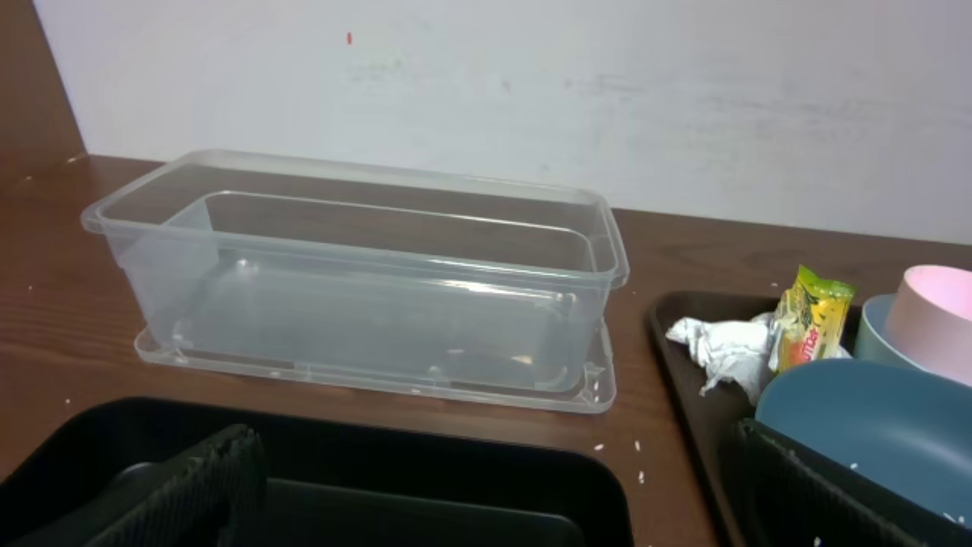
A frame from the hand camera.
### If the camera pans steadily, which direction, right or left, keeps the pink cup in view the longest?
right

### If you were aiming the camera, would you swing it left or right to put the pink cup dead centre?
right

